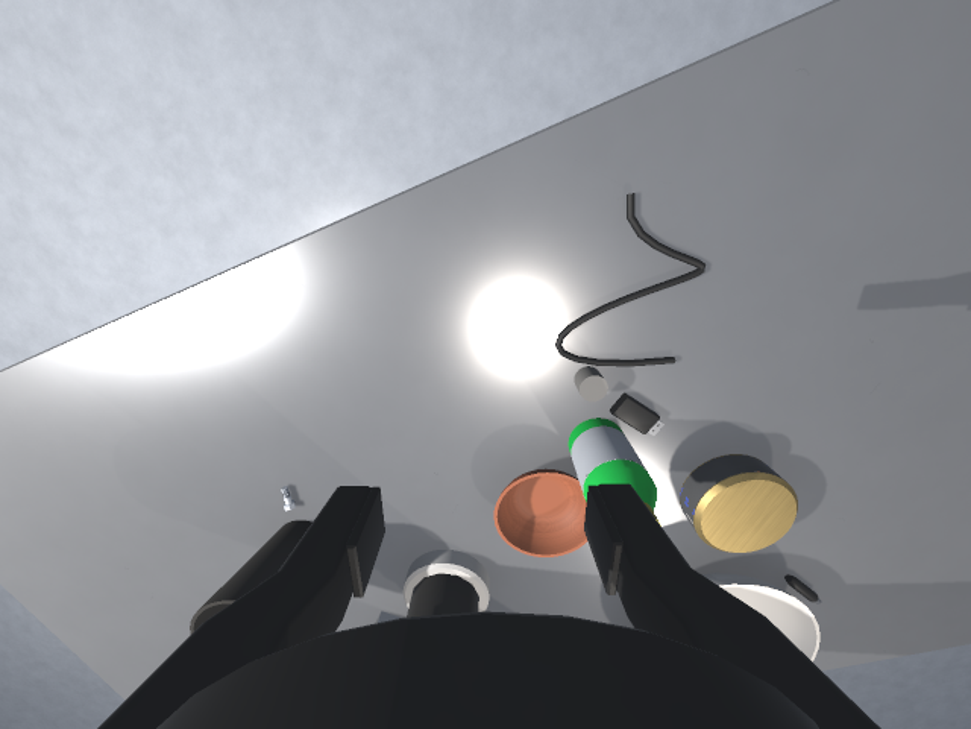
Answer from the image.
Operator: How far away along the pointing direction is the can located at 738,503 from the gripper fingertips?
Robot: 16.8 cm.
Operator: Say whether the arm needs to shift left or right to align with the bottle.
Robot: Right.
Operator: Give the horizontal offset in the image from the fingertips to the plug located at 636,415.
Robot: Right by 12.9 cm.
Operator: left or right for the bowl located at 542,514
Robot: Right.
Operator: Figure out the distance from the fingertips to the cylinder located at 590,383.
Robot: 20.8 cm.
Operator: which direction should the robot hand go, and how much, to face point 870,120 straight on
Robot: Right by 25.6 cm, up by 14.4 cm.
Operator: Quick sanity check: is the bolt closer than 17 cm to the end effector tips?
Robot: No.
